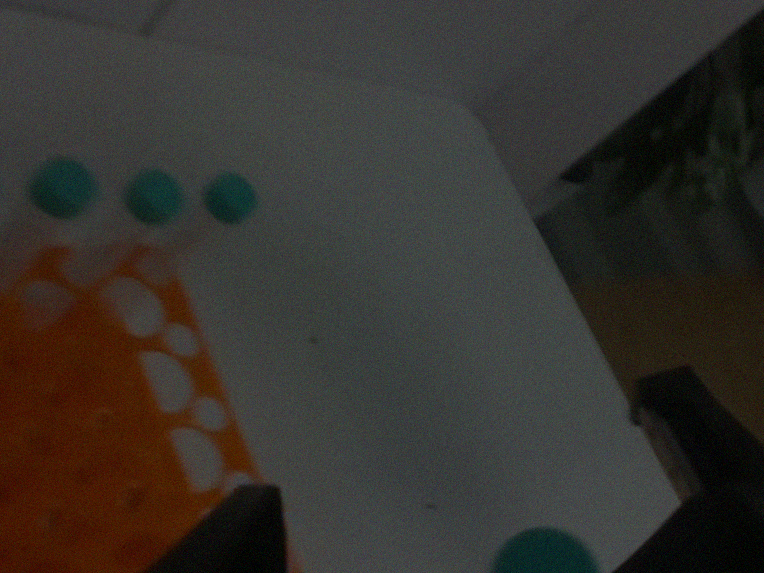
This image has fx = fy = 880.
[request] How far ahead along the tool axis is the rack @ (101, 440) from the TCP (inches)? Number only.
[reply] 8.7
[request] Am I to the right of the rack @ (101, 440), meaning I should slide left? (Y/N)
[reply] Y
